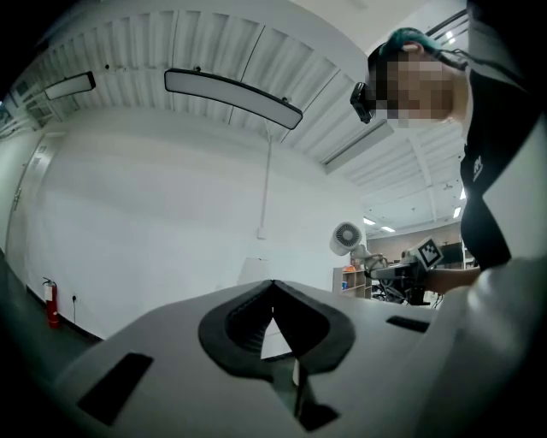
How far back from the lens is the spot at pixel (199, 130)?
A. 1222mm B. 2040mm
A
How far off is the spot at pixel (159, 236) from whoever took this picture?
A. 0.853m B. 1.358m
A
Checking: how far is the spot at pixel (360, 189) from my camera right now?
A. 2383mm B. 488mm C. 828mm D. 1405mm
A
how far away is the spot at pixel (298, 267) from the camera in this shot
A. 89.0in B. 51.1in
B
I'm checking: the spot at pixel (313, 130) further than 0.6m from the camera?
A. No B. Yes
B
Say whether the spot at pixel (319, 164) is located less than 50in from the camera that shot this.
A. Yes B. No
B
